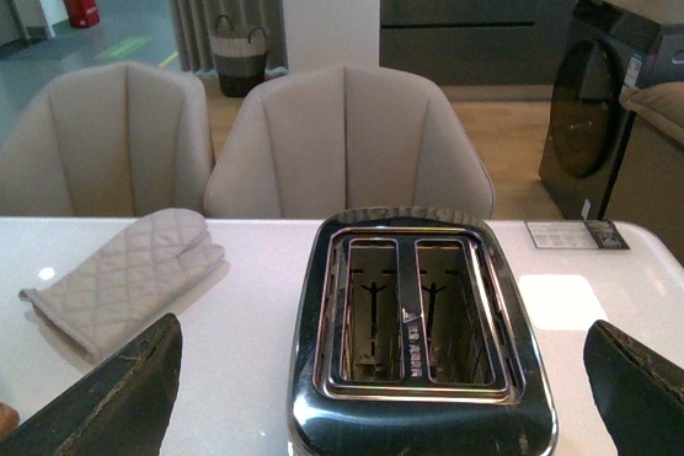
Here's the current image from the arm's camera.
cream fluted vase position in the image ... no cream fluted vase in this image
measured fingertip distance to the toaster at (418, 355) ... 0.208 meters
